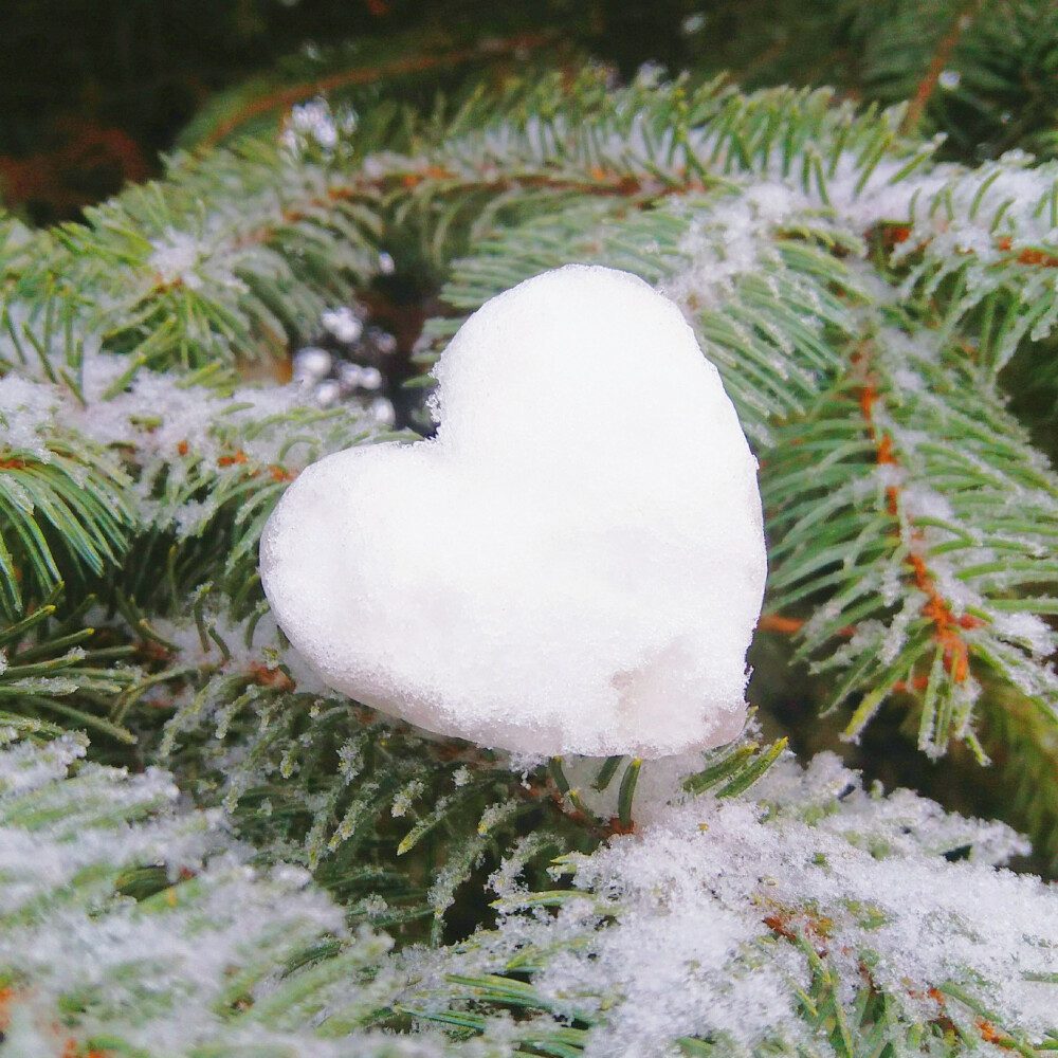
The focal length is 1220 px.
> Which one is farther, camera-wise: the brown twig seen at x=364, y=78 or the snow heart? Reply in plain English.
Probably the brown twig.
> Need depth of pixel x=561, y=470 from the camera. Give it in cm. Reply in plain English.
The depth is 19.4 centimetres.
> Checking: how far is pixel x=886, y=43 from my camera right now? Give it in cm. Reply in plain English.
I'd say 29.8 centimetres.
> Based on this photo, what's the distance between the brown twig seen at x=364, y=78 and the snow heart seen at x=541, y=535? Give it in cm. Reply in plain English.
Around 19.2 centimetres, point to point.
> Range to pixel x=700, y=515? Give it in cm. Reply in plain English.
That's 19.2 centimetres.
